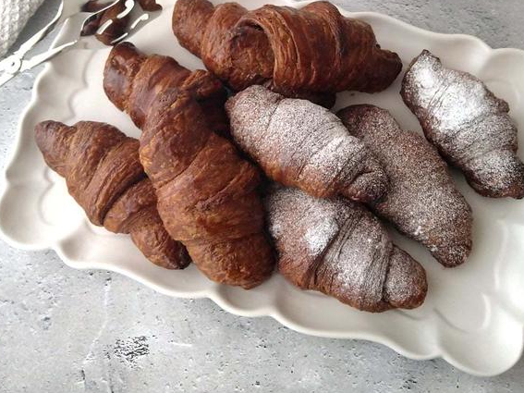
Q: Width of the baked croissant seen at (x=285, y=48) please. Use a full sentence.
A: A grasp on the baked croissant seen at (x=285, y=48) requires a jaw opening of about 58mm.
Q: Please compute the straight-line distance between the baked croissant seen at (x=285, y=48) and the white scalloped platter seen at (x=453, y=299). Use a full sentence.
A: As the crow flies, the baked croissant seen at (x=285, y=48) to the white scalloped platter seen at (x=453, y=299) is 209mm.
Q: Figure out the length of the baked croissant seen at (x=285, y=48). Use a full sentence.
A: Along its longest axis, the baked croissant seen at (x=285, y=48) measures 161mm.
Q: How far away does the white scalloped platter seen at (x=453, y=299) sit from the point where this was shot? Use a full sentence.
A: The distance between the lens and the white scalloped platter seen at (x=453, y=299) is 636mm.
